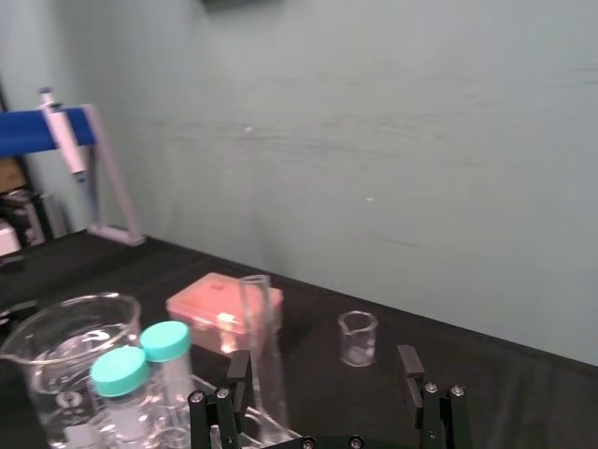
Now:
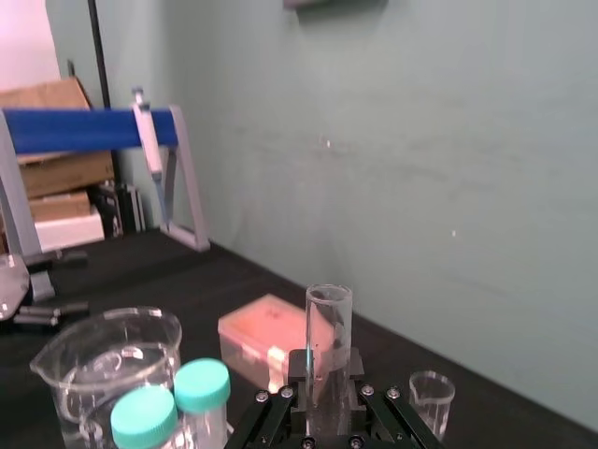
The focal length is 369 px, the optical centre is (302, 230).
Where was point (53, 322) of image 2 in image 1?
[4, 321]
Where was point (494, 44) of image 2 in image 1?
[381, 29]
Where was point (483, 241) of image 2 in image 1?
[393, 202]
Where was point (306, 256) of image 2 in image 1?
[240, 239]
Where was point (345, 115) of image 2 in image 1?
[260, 101]
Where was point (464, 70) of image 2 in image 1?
[360, 53]
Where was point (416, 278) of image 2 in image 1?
[342, 243]
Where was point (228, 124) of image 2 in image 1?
[144, 118]
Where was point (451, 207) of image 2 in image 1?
[364, 175]
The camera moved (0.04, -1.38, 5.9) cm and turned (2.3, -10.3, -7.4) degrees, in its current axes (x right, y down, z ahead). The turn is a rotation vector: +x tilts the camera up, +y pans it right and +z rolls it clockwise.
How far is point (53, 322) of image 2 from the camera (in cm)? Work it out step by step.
Same point in image 1: (4, 321)
Lens distortion: small
Without the rotation = (4, 321) rotated by (-2.3, 10.3, 7.4) degrees = (90, 294)
Shift in x = 90 - 53 = 37 px
Pixels from centre = 90 - 302 = -212 px
Depth = (focal length × move right - pixels from centre × move ahead) / shift = (369 × 0.04 - (-212) × 5.9) / 37 = (14.76 - (-1250.8)) / 37 = 1265.56 / 37 = 34.2 cm
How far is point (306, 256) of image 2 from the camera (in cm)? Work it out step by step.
Same point in image 1: (240, 239)
Lens distortion: small
Without the rotation = (240, 239) rotated by (-2.3, 10.3, 7.4) degrees = (305, 250)
Shift in y = 250 - 256 = -6 px, too small to triangulate
Estimated depth ≈ 101.2 cm
